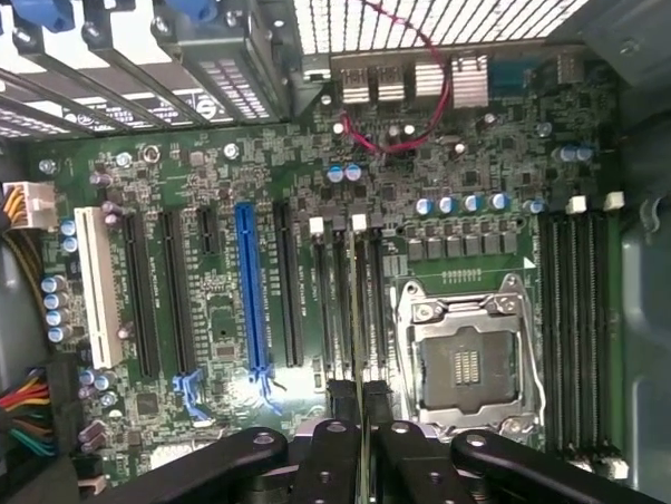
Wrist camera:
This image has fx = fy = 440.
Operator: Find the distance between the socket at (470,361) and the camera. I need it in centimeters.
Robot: The socket at (470,361) is at a depth of 24.5 centimeters.
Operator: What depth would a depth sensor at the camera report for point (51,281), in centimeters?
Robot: Point (51,281) appears at a camera distance of 23.6 centimeters.
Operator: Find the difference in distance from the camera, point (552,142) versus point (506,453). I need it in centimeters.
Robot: In this image, point (552,142) is behind point (506,453) by roughly 14.7 centimeters.
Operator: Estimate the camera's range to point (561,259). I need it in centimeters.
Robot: From the viewpoint of this photo, point (561,259) is 24.0 centimeters away.
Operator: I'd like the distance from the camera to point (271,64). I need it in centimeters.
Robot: From where the picture was taken, point (271,64) is about 17.2 centimeters away.
